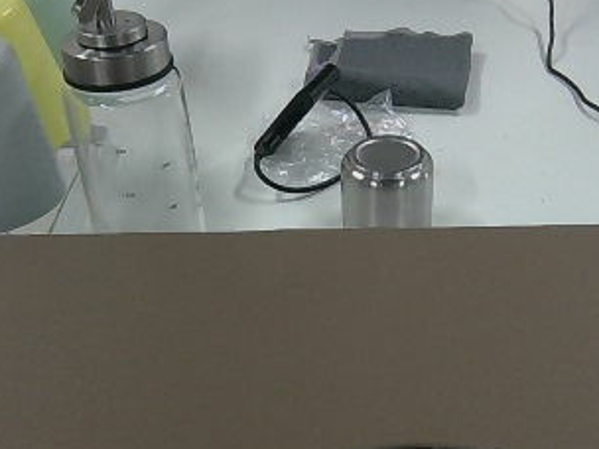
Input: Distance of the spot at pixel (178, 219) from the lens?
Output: 47 centimeters
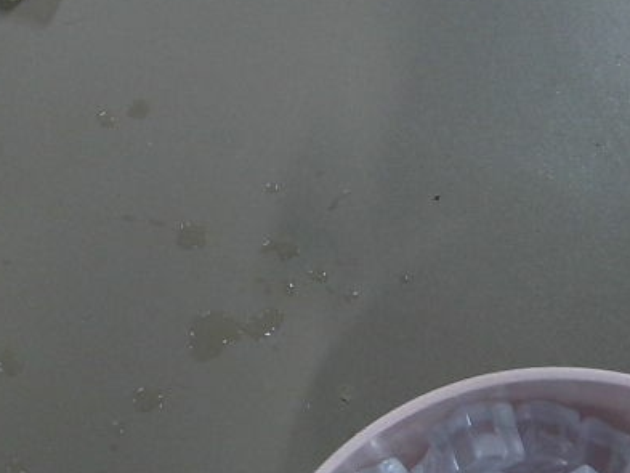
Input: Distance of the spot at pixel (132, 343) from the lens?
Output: 34 centimeters
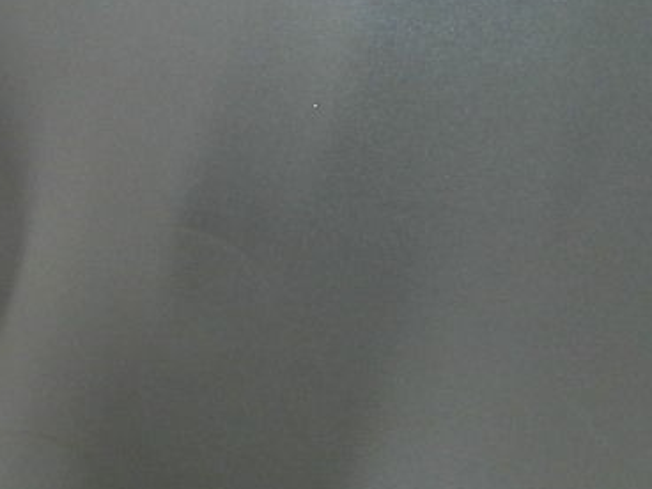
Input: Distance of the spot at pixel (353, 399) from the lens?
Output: 28 centimeters
